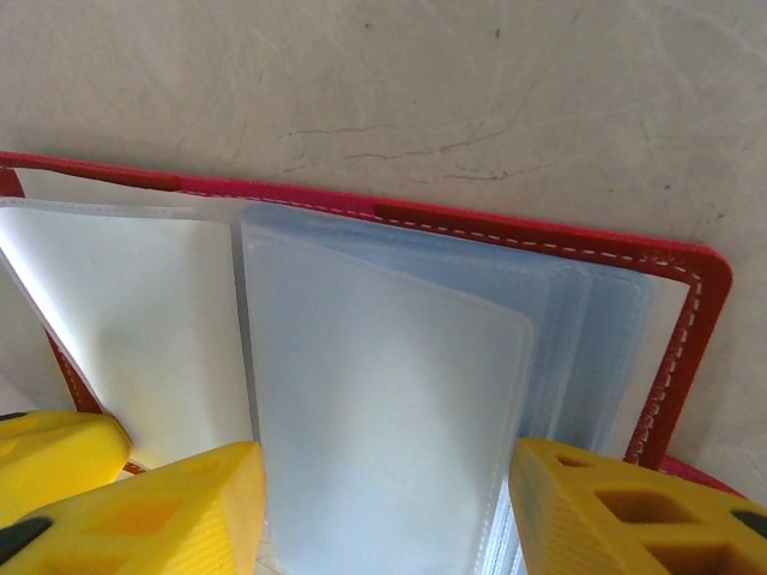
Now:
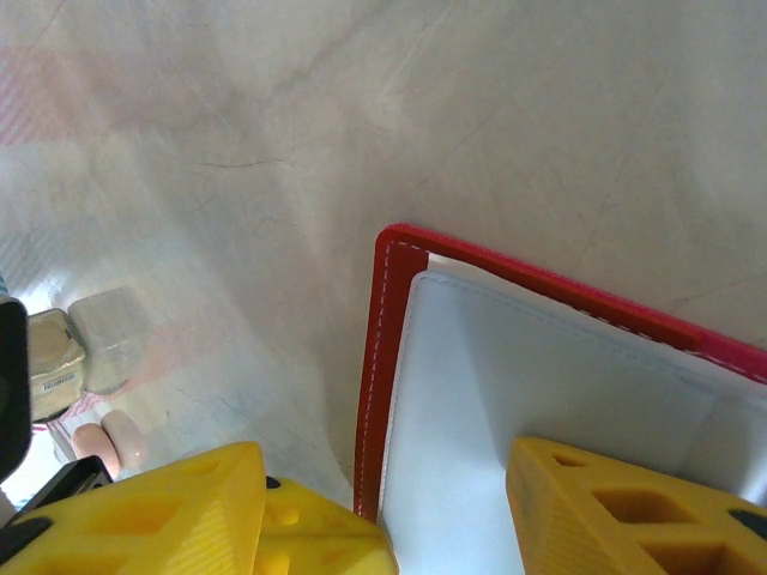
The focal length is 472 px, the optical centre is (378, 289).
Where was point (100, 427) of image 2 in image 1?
out of view
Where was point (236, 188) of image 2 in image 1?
out of view
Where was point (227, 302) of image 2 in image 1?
out of view
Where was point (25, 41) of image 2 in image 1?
out of view
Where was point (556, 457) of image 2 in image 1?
on the gripper
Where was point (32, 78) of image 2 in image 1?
out of view
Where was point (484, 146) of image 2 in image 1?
[42, 64]
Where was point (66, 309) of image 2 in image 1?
out of view
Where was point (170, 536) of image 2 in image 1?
on the gripper
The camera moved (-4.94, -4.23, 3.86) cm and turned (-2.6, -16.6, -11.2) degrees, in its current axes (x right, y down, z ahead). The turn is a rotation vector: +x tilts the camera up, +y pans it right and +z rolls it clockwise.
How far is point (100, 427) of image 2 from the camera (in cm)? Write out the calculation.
In image 1: out of view, so can't triangulate
Depth by eye ~ 36.3 cm
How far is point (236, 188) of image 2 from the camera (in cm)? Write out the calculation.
In image 1: out of view, so can't triangulate
Depth by eye ~ 13.3 cm
